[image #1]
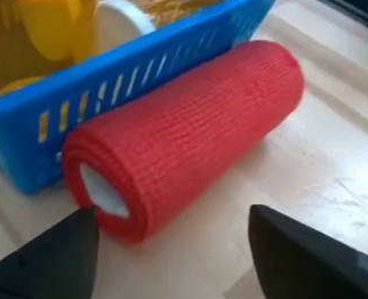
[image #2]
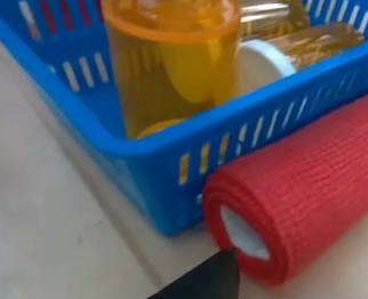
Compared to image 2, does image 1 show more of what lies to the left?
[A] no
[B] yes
A
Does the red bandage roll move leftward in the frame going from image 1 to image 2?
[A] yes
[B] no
B
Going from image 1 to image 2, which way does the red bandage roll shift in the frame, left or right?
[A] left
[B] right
B
